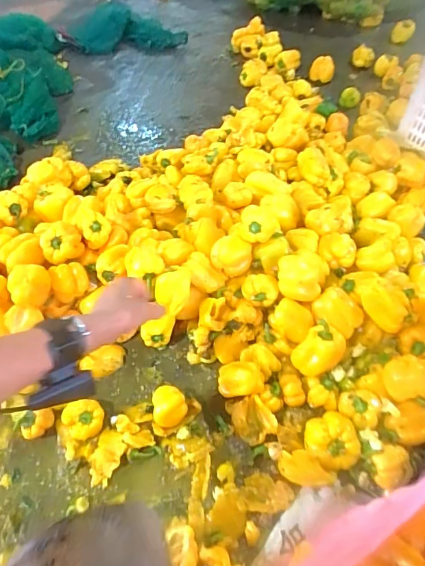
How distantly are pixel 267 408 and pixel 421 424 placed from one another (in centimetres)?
26.0

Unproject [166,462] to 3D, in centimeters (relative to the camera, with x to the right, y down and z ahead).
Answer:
(-7.8, 30.3, 68.0)

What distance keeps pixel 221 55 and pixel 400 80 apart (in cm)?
79.8

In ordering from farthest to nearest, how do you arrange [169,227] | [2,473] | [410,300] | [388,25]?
[388,25] > [169,227] > [410,300] > [2,473]

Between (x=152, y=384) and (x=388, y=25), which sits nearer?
(x=152, y=384)

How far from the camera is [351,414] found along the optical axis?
0.712 metres

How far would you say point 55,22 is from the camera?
182.5cm

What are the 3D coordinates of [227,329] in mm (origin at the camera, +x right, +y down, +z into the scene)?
(31, 94, 806)

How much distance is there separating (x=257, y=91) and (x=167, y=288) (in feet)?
3.404

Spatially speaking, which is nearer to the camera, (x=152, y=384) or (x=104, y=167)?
(x=152, y=384)

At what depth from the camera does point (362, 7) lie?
1967 mm

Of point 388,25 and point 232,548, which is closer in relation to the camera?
point 232,548

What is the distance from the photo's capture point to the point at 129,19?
2.030 metres

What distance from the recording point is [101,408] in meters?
0.724

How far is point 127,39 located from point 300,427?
186.7 centimetres

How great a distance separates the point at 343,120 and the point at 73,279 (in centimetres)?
110.2

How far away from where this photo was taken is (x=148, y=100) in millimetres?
1525

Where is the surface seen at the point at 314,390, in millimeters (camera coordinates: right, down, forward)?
(189, 199, 746)

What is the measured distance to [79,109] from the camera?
1.423 meters

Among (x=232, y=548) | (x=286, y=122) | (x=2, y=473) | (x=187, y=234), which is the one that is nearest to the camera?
(x=232, y=548)

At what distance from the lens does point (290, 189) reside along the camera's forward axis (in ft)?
3.438

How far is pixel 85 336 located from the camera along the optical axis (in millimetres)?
429

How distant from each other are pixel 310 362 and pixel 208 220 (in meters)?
0.379
